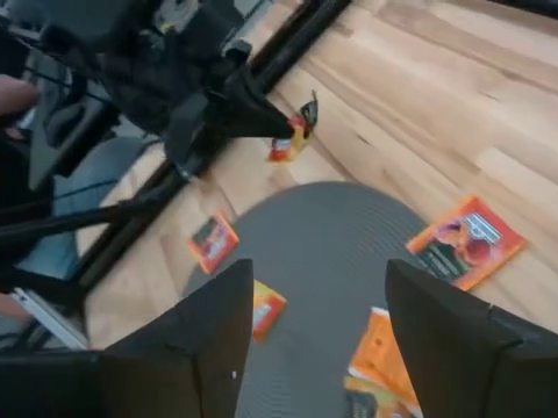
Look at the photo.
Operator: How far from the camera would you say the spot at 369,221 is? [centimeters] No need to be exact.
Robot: About 39 cm.
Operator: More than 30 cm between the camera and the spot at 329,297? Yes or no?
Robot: Yes.
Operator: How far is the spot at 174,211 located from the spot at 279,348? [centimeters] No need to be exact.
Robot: About 31 cm.
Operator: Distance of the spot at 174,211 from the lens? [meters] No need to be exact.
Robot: About 0.61 m.
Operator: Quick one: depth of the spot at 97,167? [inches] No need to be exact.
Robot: About 34 in.
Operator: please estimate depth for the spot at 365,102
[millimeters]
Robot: About 460 mm.
